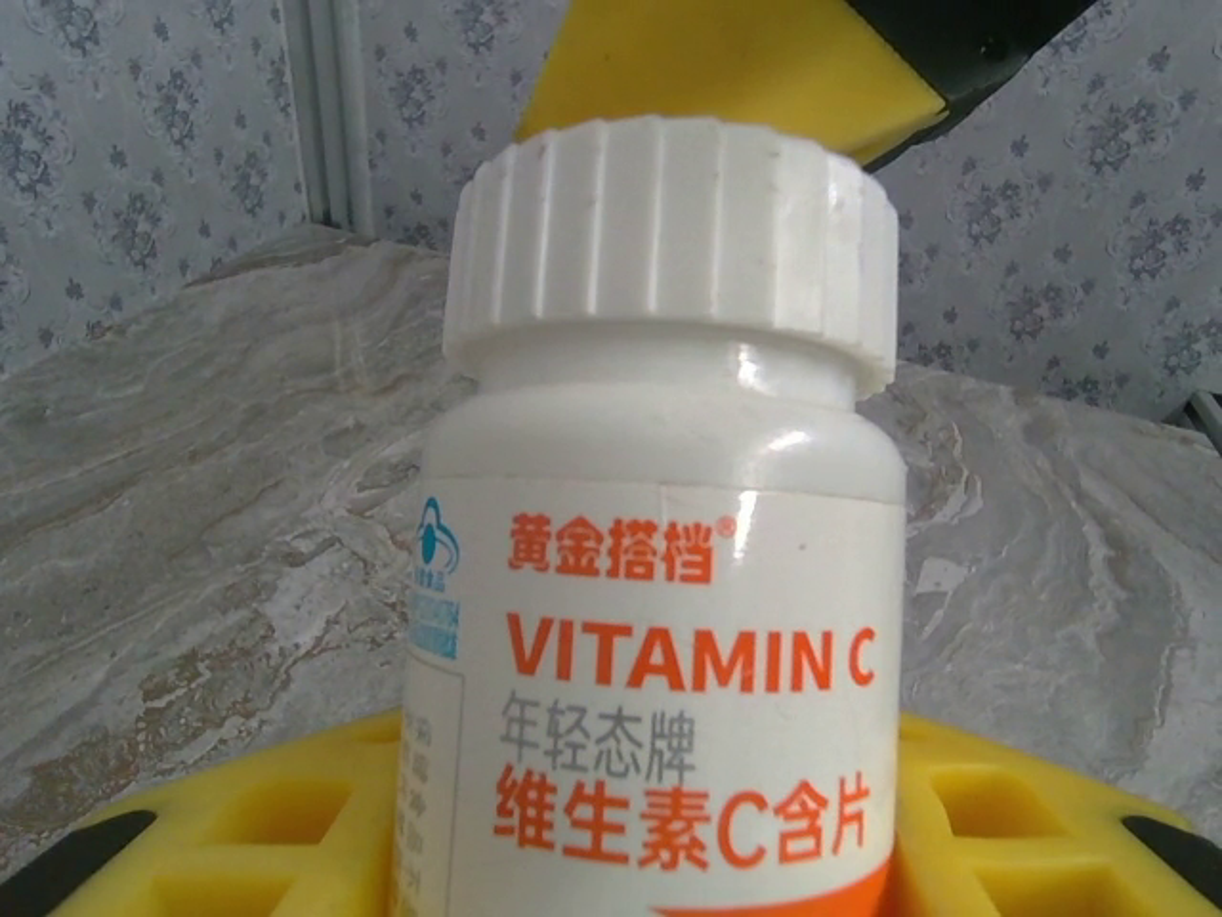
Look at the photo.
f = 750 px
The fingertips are 16 cm off the table.
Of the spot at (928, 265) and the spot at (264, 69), the spot at (928, 265) is lower.
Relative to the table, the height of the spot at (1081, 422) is 0 cm.
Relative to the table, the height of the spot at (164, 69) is 12 cm.
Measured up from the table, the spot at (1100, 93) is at 18 cm.
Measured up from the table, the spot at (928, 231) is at 7 cm.
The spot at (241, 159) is 5 cm above the table.
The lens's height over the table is 25 cm.
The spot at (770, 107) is 23 cm above the table.
